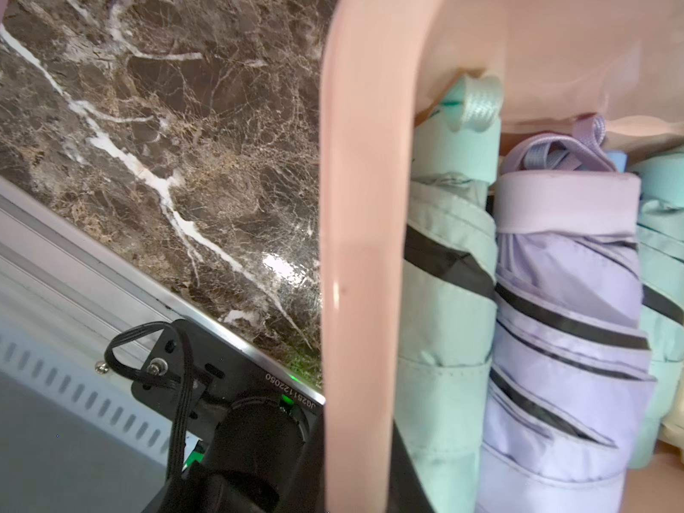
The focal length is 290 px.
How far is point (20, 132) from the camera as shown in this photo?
196 mm

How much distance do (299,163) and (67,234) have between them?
0.560ft

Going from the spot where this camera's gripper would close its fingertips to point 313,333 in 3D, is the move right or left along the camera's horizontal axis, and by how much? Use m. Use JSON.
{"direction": "left", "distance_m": 0.026}

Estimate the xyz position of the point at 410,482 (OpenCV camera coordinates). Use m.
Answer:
(0.015, 0.047, 0.063)

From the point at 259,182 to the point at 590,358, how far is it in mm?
194

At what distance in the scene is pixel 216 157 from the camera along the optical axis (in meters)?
0.193

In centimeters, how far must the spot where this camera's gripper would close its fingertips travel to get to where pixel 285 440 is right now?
13.5

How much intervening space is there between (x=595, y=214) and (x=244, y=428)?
0.237 meters

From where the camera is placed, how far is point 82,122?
193 mm

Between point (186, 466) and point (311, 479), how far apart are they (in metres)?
0.207

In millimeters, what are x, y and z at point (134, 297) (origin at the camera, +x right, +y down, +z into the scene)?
(-151, 28, 218)

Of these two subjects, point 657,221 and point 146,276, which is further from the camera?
point 146,276

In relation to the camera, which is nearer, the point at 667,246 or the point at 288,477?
the point at 667,246

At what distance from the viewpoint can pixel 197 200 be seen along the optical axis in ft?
0.657

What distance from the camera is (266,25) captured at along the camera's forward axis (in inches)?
6.90

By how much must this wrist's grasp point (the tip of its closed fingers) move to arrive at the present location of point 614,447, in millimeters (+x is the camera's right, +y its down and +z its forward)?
(101, 19, 10)

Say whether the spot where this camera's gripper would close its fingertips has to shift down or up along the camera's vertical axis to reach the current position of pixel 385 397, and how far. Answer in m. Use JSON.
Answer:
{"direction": "up", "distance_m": 0.023}

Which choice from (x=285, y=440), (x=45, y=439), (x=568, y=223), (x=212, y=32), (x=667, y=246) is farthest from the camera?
(x=45, y=439)

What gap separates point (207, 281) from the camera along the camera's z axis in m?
0.212

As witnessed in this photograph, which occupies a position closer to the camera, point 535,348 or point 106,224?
point 535,348

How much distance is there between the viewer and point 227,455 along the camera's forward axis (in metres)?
0.195

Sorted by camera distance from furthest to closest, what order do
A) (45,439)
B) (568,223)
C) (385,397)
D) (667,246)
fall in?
(45,439), (667,246), (568,223), (385,397)

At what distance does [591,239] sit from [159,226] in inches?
9.59

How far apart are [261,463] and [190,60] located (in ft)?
0.802

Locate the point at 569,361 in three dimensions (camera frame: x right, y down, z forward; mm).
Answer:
(88, 38, 107)

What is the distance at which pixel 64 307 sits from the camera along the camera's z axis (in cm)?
22.2

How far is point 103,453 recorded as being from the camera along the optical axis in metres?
0.247
